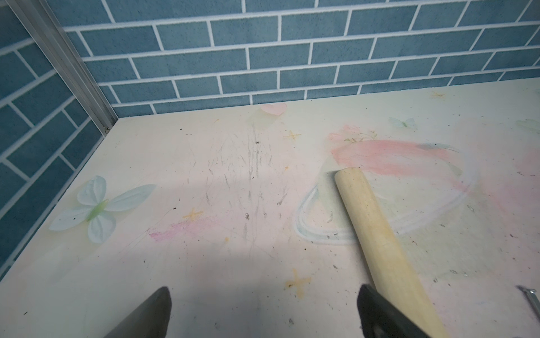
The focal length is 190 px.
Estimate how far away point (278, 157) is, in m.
0.28
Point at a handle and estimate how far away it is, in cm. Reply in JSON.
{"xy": [396, 279], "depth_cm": 15.2}
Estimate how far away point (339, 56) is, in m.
0.36
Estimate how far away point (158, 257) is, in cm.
19.0
